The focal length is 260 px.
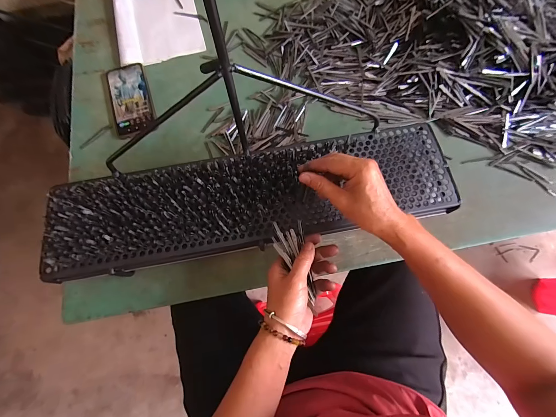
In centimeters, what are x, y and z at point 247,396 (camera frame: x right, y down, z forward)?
(-3.2, 19.7, 27.5)

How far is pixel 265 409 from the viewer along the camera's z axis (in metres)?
0.28

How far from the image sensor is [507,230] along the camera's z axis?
44.8 centimetres

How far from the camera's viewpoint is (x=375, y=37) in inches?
21.29

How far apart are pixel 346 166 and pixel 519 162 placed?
15.73 inches

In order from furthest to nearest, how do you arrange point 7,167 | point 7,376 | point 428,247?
point 7,167 → point 7,376 → point 428,247

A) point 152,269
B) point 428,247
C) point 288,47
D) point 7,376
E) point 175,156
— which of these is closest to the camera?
point 428,247

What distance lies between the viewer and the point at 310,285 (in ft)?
1.12

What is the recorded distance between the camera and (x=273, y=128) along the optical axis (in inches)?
19.48

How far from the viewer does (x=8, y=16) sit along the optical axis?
32.77 inches

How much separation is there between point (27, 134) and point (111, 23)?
972 mm

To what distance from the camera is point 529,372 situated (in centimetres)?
25.6

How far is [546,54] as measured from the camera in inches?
18.98

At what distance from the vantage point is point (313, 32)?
0.56 metres

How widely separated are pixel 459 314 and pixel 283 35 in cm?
58.7

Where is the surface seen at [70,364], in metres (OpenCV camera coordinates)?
(-0.768, 0.579, 0.973)

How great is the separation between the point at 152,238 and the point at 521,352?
0.44 metres

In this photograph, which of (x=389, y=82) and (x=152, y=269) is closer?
(x=152, y=269)

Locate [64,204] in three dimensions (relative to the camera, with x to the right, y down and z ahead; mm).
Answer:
(-305, -6, 377)

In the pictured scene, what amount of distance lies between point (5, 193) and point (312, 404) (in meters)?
1.51

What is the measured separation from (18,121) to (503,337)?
176.8cm

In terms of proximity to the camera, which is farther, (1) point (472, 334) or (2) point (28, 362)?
(2) point (28, 362)

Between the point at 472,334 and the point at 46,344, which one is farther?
the point at 46,344
